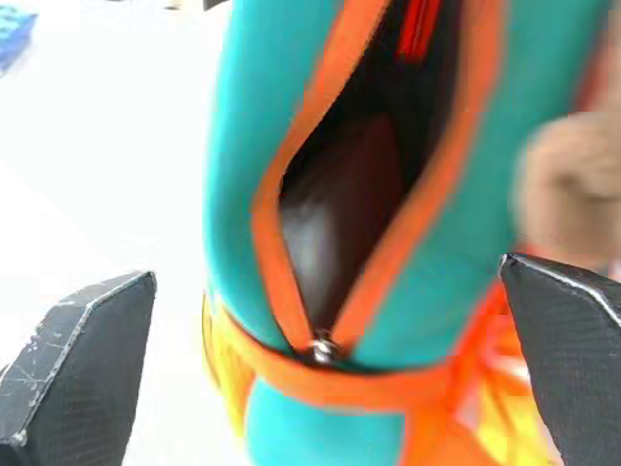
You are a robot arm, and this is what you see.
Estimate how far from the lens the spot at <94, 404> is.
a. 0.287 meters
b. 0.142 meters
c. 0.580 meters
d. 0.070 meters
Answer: d
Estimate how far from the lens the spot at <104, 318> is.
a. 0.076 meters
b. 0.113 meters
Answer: a
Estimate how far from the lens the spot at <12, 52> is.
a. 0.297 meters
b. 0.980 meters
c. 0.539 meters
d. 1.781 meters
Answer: c
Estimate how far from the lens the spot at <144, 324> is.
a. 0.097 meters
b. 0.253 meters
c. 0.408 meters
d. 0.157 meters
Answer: a
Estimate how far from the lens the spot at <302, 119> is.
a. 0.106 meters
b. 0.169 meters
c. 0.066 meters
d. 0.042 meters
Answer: a
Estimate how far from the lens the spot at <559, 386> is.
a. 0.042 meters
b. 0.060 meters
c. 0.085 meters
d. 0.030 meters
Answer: c
